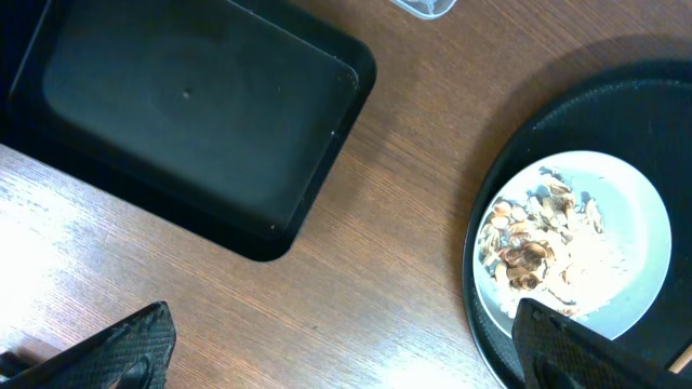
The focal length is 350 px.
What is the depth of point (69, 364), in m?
0.062
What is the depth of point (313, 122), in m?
0.302
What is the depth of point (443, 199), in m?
0.321
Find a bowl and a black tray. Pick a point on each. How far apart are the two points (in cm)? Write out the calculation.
Bowl: at (603, 179), depth ≈ 31.8 cm
Black tray: at (186, 101), depth ≈ 29.2 cm
Difference in the image plane ≈ 37.4 cm
Depth difference = 31.8 - 29.2 = 2.6 cm
Distance = sqrt(difference in the image plane^2 + depth difference^2) = sqrt(37.4^2 + 2.6^2) = 37.5 cm
